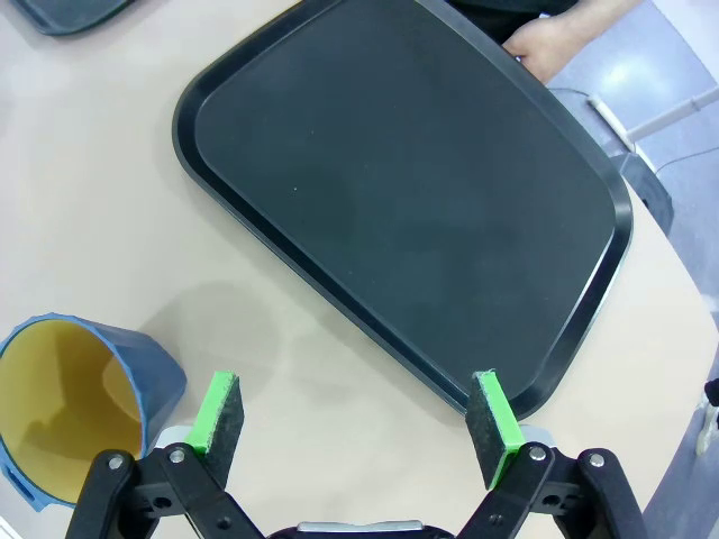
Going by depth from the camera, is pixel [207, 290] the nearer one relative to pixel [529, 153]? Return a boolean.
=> true
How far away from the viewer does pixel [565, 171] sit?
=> Roughly 31.9 centimeters.
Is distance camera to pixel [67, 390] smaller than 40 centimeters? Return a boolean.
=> true
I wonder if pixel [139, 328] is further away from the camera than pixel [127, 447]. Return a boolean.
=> true
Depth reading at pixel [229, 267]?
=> Somewhere near 25.4 centimeters.
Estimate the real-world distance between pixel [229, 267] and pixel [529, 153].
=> Approximately 25.4 centimeters.
